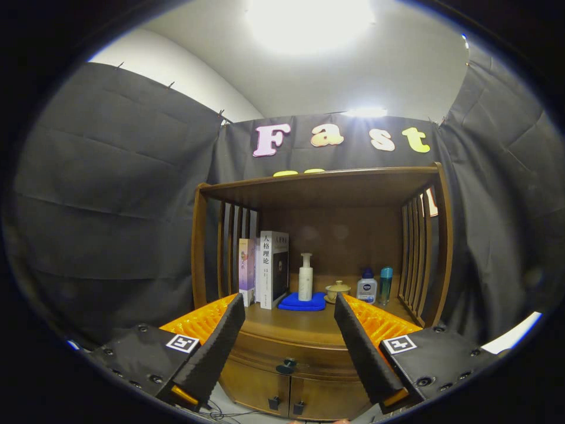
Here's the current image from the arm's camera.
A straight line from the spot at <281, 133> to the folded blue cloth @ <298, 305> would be 133 centimetres long.
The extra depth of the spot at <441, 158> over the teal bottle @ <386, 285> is 61 centimetres.
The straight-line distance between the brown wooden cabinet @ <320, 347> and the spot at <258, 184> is 41 centimetres.
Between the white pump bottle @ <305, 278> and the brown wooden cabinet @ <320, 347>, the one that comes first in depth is the brown wooden cabinet.
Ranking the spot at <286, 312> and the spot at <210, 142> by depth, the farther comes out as the spot at <210, 142>.
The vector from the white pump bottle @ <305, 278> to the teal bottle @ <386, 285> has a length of 25 centimetres.
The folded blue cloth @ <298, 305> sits 48 centimetres from the camera.
